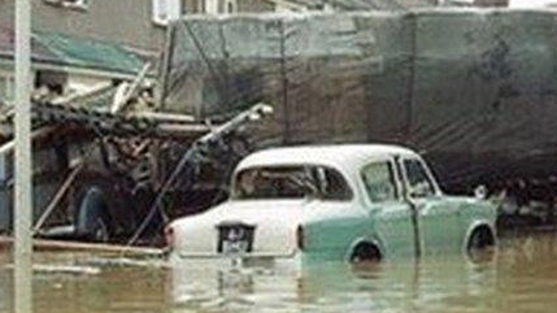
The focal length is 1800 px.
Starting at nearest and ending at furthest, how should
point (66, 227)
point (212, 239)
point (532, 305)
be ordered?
point (532, 305) → point (212, 239) → point (66, 227)

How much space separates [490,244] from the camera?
795 inches

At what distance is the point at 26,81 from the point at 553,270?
18.8ft

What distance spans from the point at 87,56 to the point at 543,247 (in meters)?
13.4

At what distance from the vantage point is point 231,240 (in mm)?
16983

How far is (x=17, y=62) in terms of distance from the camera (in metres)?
18.4

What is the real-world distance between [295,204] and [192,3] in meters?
25.7

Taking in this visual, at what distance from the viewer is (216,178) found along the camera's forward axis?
23906 mm

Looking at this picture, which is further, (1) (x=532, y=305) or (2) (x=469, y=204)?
(2) (x=469, y=204)

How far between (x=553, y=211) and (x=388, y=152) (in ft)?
28.8

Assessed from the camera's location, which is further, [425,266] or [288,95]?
[288,95]

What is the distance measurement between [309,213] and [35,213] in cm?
719

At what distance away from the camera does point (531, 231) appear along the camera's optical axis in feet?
86.3

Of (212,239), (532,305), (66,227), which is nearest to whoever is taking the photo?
(532,305)

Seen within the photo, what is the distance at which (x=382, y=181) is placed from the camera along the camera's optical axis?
1840cm

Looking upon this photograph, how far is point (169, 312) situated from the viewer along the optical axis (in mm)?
13249

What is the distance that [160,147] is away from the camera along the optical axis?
23.9m

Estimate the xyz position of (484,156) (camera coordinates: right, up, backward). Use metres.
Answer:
(2.95, 0.00, -25.60)

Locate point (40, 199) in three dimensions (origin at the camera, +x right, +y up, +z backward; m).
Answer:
(-3.09, -0.56, -23.60)

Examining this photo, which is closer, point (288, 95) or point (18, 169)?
point (18, 169)

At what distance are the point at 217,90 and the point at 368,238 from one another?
8665mm

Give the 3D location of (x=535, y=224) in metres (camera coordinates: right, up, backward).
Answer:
(3.84, -1.01, -26.74)

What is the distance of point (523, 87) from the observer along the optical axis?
25.7 m
